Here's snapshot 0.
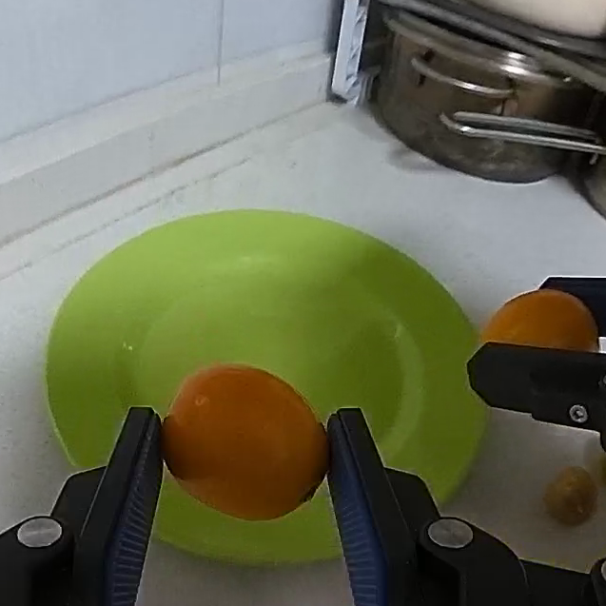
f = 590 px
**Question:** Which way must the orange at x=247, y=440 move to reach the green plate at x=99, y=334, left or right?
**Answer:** left

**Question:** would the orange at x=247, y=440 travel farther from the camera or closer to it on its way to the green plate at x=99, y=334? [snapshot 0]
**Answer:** farther

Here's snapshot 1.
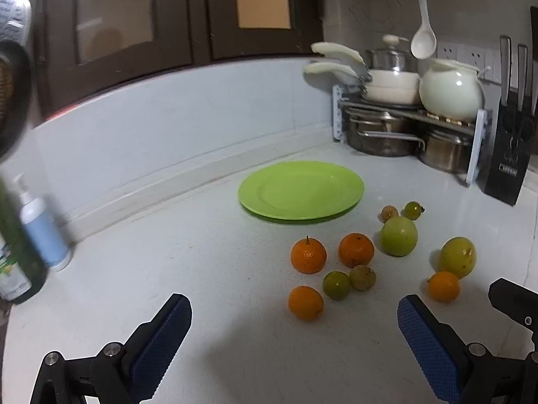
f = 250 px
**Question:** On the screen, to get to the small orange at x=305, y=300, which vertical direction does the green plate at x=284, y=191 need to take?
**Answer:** down

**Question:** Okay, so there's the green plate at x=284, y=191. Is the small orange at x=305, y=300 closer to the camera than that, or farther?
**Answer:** closer

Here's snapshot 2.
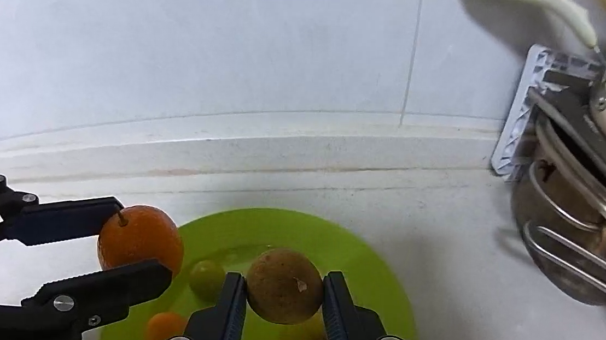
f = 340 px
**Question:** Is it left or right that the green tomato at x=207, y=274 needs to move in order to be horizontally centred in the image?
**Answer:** right

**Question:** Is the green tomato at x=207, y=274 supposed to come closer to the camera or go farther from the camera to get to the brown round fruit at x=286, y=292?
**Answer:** closer

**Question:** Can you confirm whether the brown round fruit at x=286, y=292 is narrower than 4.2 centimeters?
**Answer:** Yes.

